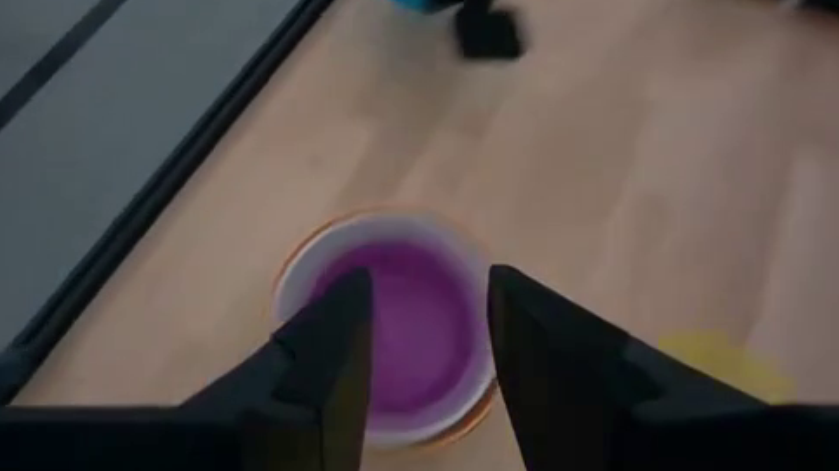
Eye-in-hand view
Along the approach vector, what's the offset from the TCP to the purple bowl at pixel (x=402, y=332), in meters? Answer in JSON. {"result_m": 0.259}
